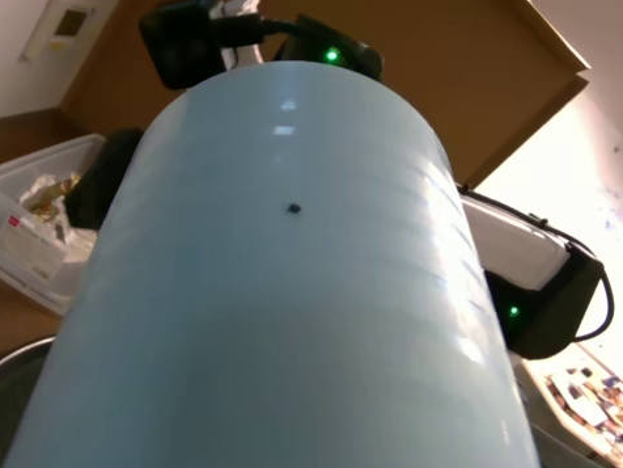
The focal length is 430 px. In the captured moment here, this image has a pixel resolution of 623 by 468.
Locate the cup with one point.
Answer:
[280, 286]

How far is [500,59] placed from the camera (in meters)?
0.92

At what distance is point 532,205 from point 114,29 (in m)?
2.79

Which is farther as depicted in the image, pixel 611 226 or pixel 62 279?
pixel 611 226

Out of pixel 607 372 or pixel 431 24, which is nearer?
pixel 431 24

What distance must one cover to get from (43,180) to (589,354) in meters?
3.80

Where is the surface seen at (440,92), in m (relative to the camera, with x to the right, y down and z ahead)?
(0.280, -0.309, 0.949)

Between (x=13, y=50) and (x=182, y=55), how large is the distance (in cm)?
62.1

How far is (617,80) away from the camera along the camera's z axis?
8.514 feet

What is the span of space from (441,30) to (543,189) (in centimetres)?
234.1

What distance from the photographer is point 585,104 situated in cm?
266.0

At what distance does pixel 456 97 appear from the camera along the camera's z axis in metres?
0.95

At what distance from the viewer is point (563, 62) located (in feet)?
3.00

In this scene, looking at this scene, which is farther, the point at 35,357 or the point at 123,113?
the point at 123,113

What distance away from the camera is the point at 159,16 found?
0.713 feet

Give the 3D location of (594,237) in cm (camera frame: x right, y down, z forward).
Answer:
(189.2, 2.7, 296.7)

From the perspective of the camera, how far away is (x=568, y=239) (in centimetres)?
42.6

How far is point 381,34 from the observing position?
906 mm
